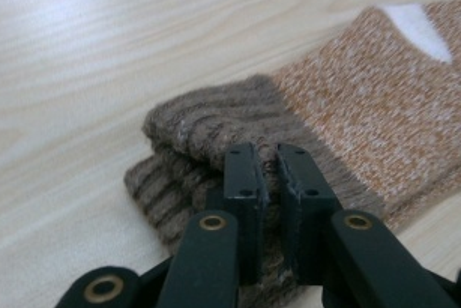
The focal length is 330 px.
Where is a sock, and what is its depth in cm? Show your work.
Location: (416, 105)
Edge pixels: (321, 48), (404, 223)
Size in pixels = √((404 - 321)² + (223 - 48)²) = 194 px
True size ≈ 10.8 cm
Depth = focal length × true size / size in pixels = 330 × 10.8 / 194 = 18.4 cm
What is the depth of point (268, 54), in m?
0.197
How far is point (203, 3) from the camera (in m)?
0.211
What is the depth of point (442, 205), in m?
0.163
